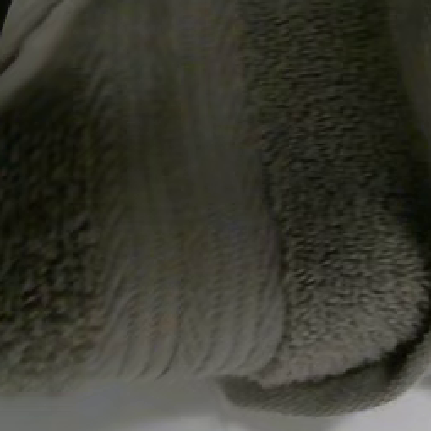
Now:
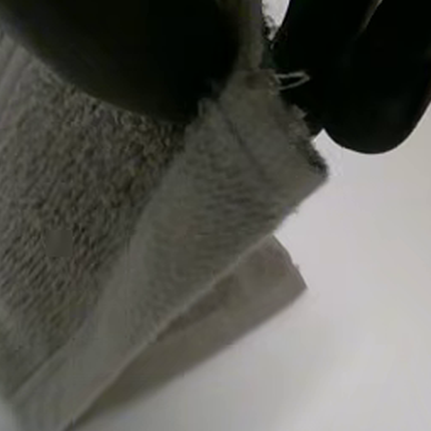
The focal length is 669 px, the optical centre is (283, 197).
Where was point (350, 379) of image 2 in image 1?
out of view
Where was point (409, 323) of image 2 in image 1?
out of view
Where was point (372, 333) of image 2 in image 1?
out of view
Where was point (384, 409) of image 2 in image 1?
out of view
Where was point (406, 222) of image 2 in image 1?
out of view
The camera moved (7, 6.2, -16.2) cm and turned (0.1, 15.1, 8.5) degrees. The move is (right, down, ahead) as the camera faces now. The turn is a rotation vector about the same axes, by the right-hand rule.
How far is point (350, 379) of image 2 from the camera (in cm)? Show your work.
Same point in image 1: out of view, so can't triangulate
Depth ≈ 38.6 cm
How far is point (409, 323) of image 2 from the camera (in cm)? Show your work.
Same point in image 1: out of view, so can't triangulate
Depth ≈ 45.6 cm
